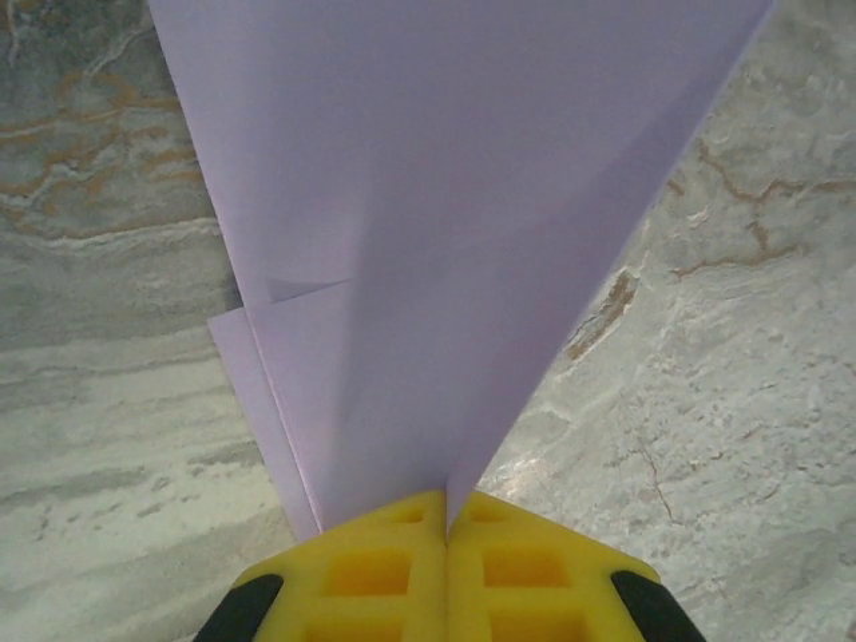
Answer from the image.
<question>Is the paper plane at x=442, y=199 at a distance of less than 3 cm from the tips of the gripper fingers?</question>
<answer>no</answer>
